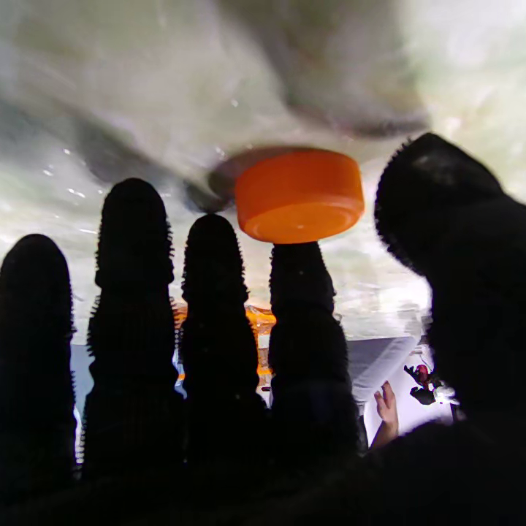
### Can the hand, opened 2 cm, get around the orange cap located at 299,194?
No.

